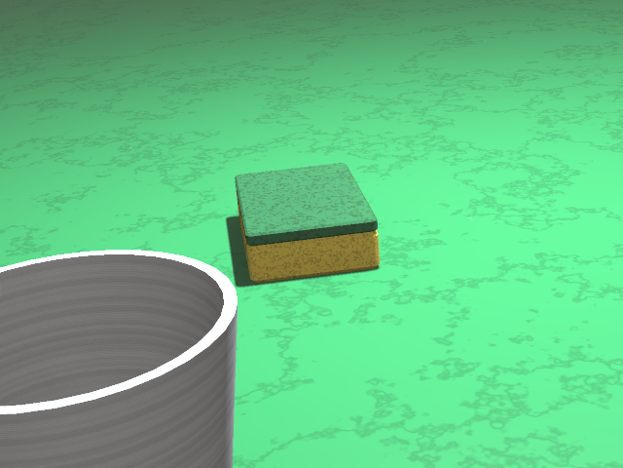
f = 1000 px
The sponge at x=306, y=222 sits 0.445 m from the camera.
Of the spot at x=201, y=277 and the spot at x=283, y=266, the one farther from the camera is the spot at x=283, y=266.
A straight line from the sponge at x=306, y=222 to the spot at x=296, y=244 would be 0.011 m long.
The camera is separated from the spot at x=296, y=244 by 0.442 m.
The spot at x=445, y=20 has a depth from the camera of 1.051 m.
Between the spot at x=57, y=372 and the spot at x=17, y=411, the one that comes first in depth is the spot at x=17, y=411.
